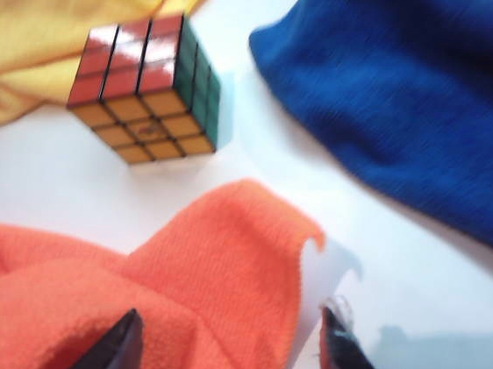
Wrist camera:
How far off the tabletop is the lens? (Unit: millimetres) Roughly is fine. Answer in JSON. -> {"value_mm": 179}
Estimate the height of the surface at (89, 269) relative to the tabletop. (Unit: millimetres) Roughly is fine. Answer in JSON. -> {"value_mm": 34}
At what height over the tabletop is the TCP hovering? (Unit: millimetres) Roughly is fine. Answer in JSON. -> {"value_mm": 83}
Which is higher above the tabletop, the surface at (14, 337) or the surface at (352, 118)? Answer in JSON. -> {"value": "surface at (14, 337)"}
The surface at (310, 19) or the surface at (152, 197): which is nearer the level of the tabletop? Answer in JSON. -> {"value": "surface at (152, 197)"}
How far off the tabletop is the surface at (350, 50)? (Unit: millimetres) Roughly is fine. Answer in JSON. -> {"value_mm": 28}
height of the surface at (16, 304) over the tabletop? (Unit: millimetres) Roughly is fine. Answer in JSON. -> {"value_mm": 52}
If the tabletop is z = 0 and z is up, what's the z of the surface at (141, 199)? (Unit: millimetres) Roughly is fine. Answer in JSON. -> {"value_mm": 0}
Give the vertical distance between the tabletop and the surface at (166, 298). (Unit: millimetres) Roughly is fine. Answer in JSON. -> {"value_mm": 24}
